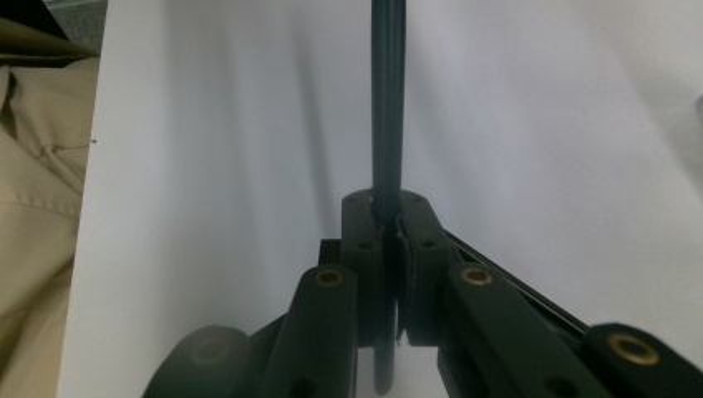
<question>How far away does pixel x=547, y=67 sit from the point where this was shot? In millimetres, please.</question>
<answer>182 mm.</answer>
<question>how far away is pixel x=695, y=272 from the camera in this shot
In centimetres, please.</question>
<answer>14.4 cm.</answer>
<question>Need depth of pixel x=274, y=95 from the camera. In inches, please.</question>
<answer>7.2 in.</answer>
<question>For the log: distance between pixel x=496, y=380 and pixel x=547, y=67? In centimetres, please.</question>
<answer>18.0 cm.</answer>
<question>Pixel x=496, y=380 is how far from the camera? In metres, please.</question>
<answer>0.050 m.</answer>
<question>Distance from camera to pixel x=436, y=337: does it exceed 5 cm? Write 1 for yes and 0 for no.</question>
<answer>1</answer>
